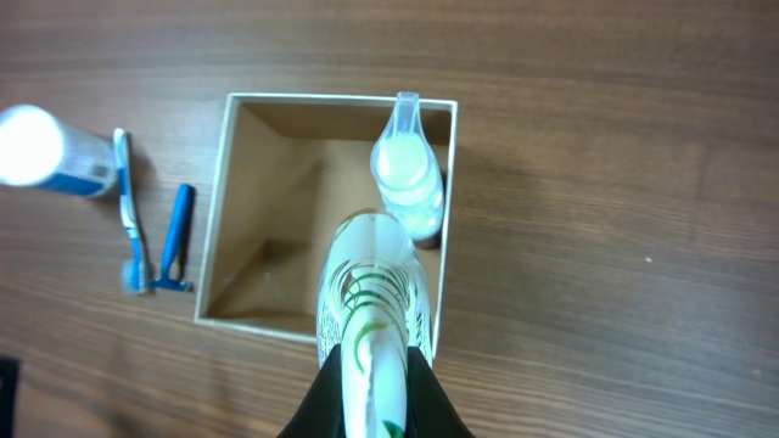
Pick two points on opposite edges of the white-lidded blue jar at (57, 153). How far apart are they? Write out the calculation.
Real span ≈ 7.0 cm
Edges: (52, 190), (62, 122)
Apparent span = √((62 − 52)² + (190 − 122)²) = 69 px
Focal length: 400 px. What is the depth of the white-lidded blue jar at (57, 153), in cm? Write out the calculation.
Distance = focal length × real span ÷ apparent span = 400 × 7.0 ÷ 69 = 40.6 cm
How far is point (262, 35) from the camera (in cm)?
43.8
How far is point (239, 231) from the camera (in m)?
0.353
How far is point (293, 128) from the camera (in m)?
0.383
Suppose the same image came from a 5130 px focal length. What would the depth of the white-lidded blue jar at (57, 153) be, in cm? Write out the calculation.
Distance = focal length × real span ÷ apparent span = 5130 × 7.0 ÷ 69 = 520.4 cm
